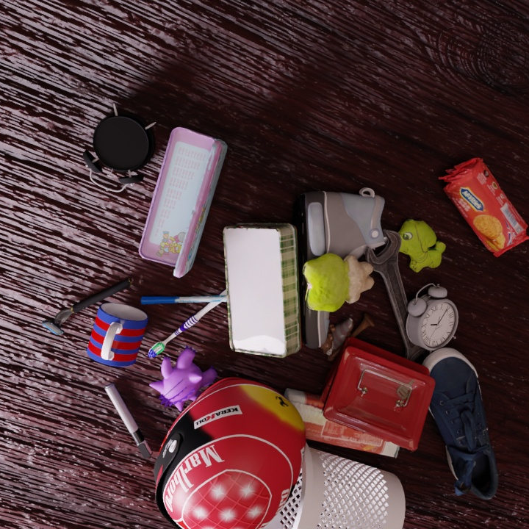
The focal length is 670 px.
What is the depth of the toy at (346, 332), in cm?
112.8
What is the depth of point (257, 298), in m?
1.024
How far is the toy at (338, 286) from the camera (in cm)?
101.9
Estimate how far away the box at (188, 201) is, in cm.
100.6
